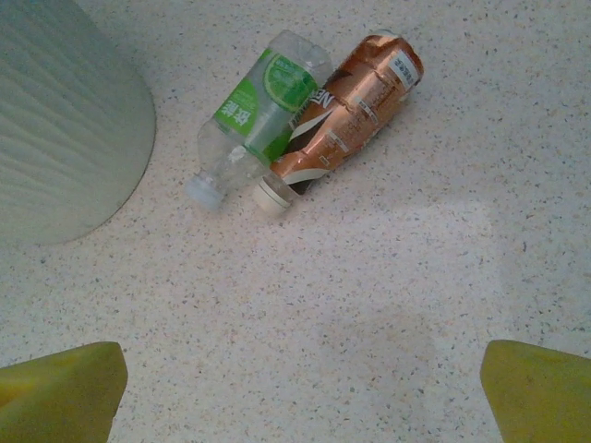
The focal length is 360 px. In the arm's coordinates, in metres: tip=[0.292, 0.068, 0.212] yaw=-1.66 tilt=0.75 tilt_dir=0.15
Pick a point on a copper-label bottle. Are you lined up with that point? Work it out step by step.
Copper-label bottle: pixel (355, 101)
Where the gripper would land if lowered vertically: (357, 335)
Error right in the image ≈ 0.011 m
Error up in the image ≈ 0.165 m
Image right, in the arm's axes = (cos(yaw), sin(yaw)) = (cos(-1.66), sin(-1.66)) = (-0.089, -0.996)
Image up, in the arm's axes = (-sin(yaw), cos(yaw)) = (0.996, -0.089)
Move = error right × image right + error up × image up = 0.011 × (-0.089, -0.996) + 0.165 × (0.996, -0.089) = (0.163, -0.026) m
New position = tip + move = (0.292, 0.068) + (0.163, -0.026) = (0.455, 0.042) m
Distance to move = √(0.163² + (-0.026)²) = 0.165 m
Lined up (within 0.02 m)? 0.165 ≥ 0.02, so no
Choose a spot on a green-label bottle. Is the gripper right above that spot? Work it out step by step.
Green-label bottle: pixel (259, 125)
Where the gripper would land if lowered vertically: (357, 335)
Error right in the image ≈ -0.063 m
Error up in the image ≈ 0.158 m
Image right, in the arm's axes = (cos(yaw), sin(yaw)) = (cos(-1.66), sin(-1.66)) = (-0.089, -0.996)
Image up, in the arm's axes = (-sin(yaw), cos(yaw)) = (0.996, -0.089)
Move = error right × image right + error up × image up = -0.063 × (-0.089, -0.996) + 0.158 × (0.996, -0.089) = (0.163, 0.049) m
New position = tip + move = (0.292, 0.068) + (0.163, 0.049) = (0.455, 0.117) m
Distance to move = √(0.163² + 0.049²) = 0.170 m
Lined up (within 0.02 m)? 0.170 ≥ 0.02, so no
